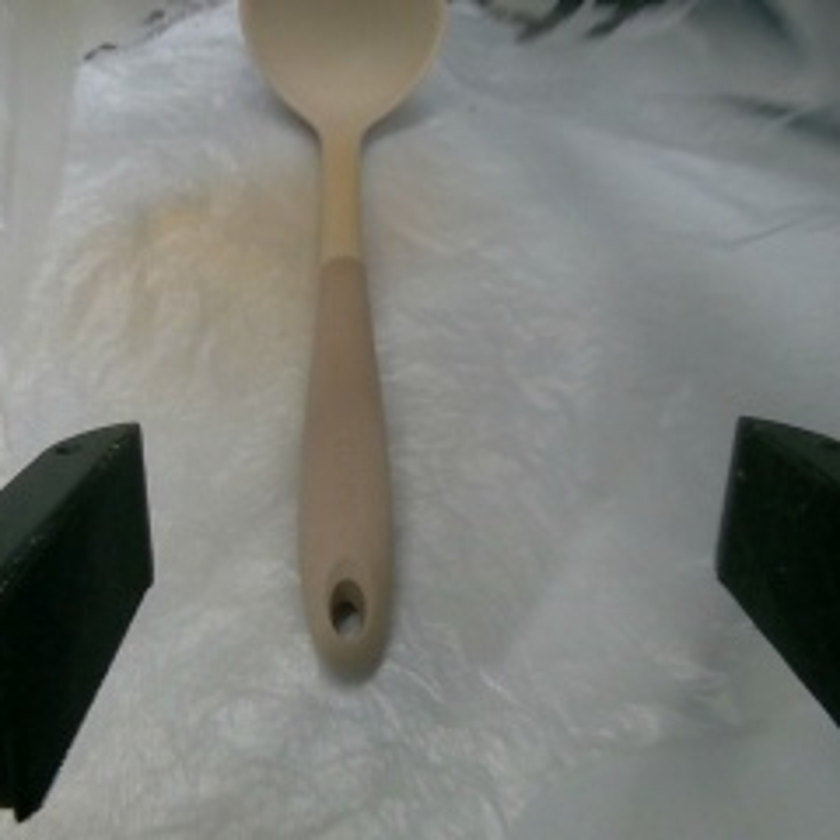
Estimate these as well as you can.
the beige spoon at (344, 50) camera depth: 31.1 cm
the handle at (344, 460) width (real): 2.1 cm
